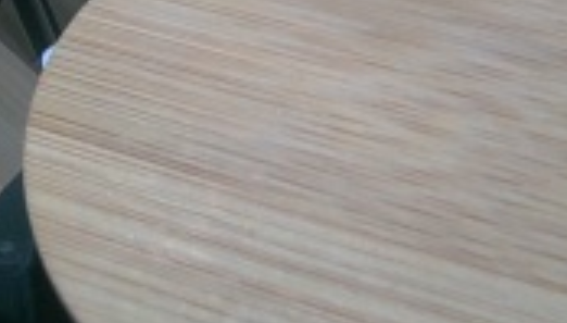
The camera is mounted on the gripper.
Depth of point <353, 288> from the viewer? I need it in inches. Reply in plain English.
Point <353, 288> lies at roughly 2.6 in from the camera.
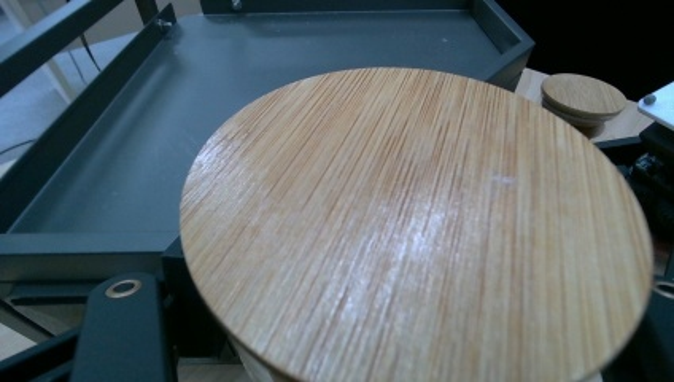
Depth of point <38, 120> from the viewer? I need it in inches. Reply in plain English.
Point <38, 120> lies at roughly 63.5 in from the camera.
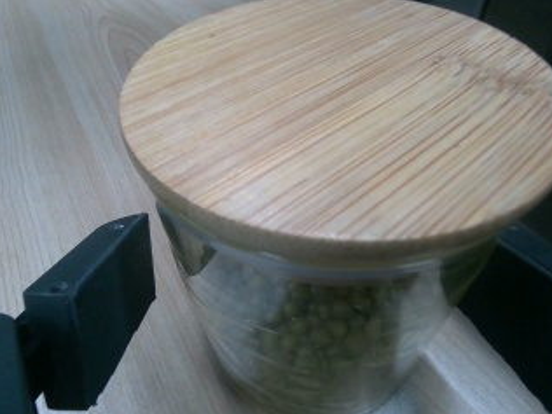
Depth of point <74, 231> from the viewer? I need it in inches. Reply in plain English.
Point <74, 231> lies at roughly 7.1 in from the camera.
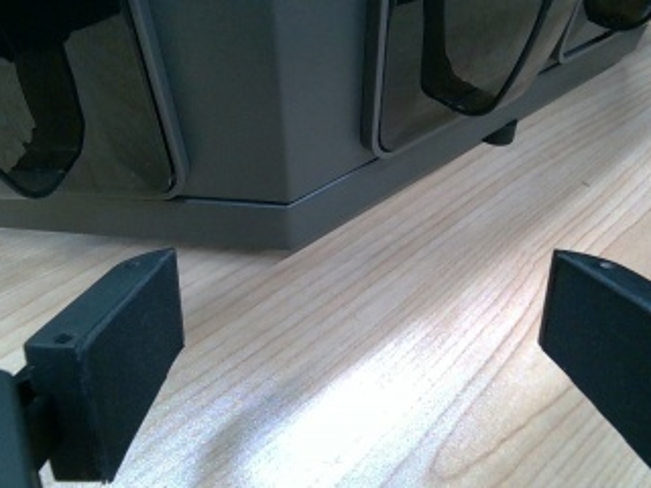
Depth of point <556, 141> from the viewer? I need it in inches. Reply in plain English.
Point <556, 141> lies at roughly 7.8 in from the camera.
